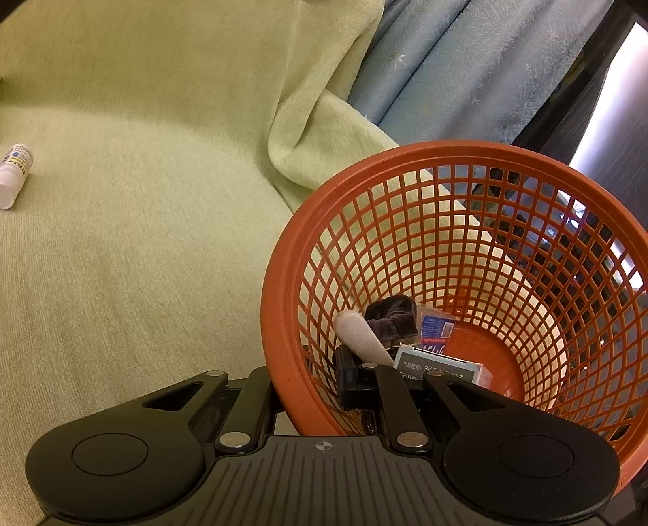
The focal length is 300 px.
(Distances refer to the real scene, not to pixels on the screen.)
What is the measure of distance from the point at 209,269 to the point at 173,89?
11.01 inches

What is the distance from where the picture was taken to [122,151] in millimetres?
249

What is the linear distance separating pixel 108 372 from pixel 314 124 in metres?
0.459

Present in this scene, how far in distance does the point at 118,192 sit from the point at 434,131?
442mm

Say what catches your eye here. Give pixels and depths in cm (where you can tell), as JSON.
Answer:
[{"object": "green sofa cover", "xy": [142, 251], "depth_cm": 19.6}, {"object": "orange basket", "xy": [284, 283], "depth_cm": 12.3}, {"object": "blue packet", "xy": [435, 330]}, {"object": "pale speckled handle", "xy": [363, 334]}, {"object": "grey-topped box", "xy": [438, 364]}, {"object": "dark velvety band", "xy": [393, 318]}]

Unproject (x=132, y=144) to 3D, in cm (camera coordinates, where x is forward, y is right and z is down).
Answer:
(27.0, -22.5, -15.9)

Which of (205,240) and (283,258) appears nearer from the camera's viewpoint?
(283,258)

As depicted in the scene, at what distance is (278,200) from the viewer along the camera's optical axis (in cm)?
44.4

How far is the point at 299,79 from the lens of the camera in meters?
0.411

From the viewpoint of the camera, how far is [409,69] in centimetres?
42.7

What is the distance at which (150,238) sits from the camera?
209 millimetres

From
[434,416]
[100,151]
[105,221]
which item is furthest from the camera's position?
[100,151]

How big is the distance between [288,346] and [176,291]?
0.442 feet

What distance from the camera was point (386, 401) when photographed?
0.075 m

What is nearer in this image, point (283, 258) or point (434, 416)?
point (434, 416)

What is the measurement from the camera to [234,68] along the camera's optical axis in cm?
33.6

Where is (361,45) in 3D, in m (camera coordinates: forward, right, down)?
(0.435, 0.058, -0.435)

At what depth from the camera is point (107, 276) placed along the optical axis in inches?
6.29
